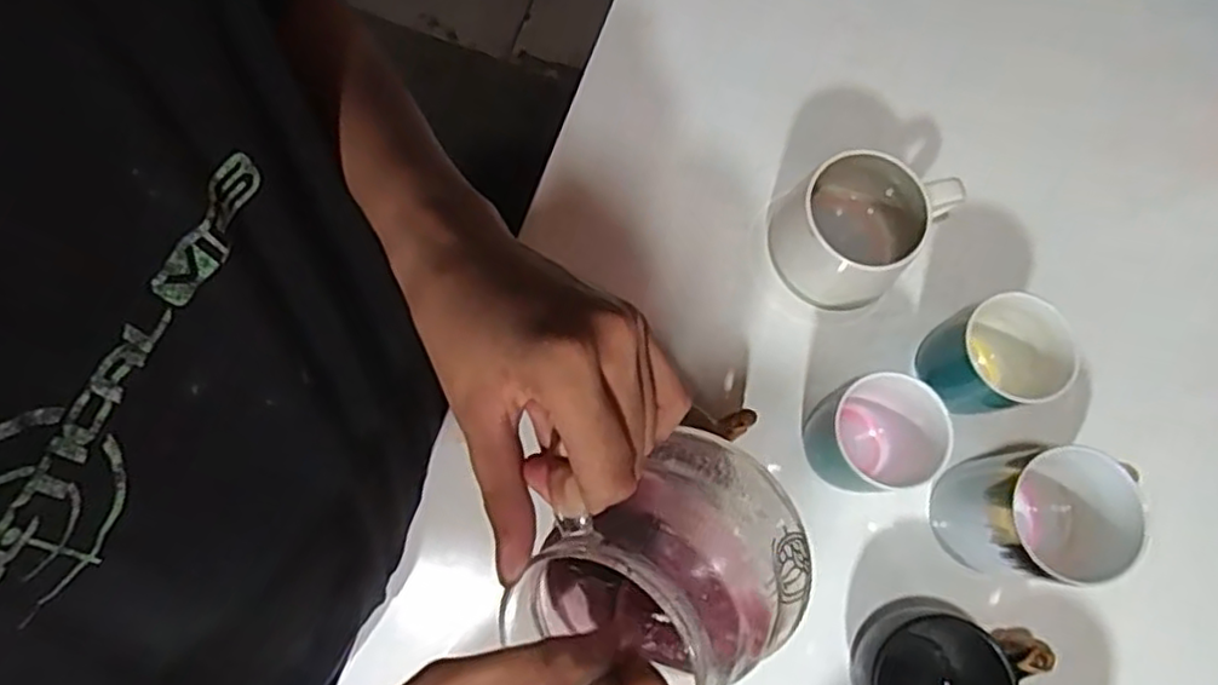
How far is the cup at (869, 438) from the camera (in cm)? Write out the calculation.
Endpoints: (802, 432), (953, 432)
True span ≈ 9.1 cm
Span in the image = 953 - 802 = 151 px
Focal length ≈ 790 px
Depth = focal length × true span / span in the image = 790 × 9.1 / 151 = 47.6 cm
